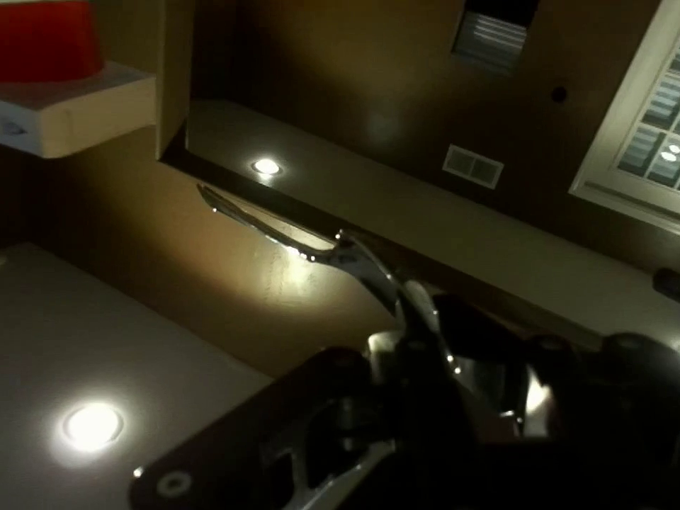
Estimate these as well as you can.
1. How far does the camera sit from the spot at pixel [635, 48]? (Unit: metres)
2.736
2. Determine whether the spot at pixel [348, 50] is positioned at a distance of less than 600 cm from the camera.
yep
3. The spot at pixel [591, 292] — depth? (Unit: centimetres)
270.9
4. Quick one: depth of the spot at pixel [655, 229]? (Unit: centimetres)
306.3
